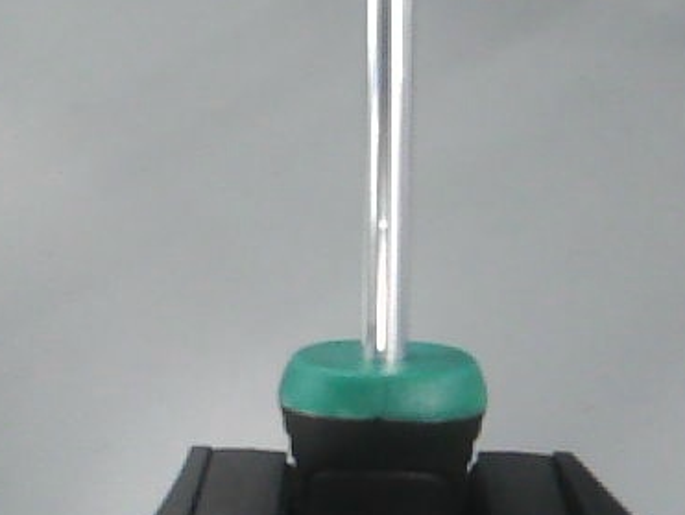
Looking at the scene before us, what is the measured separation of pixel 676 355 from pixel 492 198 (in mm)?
422

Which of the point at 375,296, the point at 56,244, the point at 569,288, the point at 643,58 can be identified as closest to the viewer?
the point at 375,296

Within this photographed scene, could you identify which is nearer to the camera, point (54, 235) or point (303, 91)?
point (54, 235)

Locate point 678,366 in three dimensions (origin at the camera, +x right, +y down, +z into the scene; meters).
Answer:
(0.510, 0.166, 1.369)

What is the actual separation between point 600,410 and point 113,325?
776mm

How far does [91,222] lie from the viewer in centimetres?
164.4

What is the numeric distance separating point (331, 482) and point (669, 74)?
1.839 metres

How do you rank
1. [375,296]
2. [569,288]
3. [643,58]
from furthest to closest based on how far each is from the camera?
[643,58]
[569,288]
[375,296]

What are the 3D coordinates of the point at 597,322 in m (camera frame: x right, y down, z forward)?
(0.403, 0.102, 1.430)

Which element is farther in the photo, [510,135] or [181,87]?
[181,87]

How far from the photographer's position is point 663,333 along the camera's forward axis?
140.6cm

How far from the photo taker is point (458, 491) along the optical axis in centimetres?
10.2

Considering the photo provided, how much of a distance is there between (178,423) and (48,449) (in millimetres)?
188

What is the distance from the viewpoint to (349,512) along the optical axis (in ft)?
0.335

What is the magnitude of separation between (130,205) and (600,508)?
1.622 metres

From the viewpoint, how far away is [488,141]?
170.1cm

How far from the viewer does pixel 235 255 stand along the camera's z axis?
5.154 ft

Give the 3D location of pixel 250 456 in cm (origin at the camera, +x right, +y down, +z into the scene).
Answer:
(-1.1, 2.3, 10.7)

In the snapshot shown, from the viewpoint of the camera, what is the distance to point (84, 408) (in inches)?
55.33

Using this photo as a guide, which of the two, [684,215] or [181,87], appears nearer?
[684,215]

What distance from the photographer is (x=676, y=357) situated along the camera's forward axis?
137.8cm

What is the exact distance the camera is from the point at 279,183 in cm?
167.3

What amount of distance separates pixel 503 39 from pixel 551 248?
0.562 m
